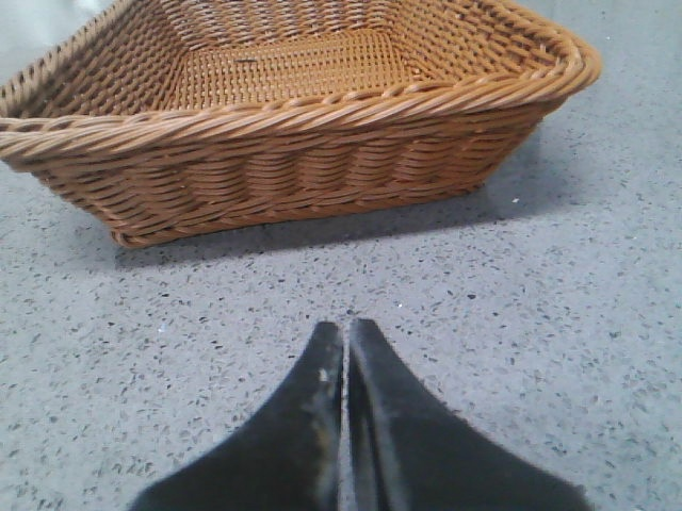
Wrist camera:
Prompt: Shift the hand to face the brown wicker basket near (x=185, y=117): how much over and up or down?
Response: 2.0in to the left; 1.8in up

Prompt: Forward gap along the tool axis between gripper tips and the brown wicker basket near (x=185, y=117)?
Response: 3.3in

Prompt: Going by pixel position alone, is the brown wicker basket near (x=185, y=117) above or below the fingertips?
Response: above

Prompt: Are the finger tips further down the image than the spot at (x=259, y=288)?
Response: yes

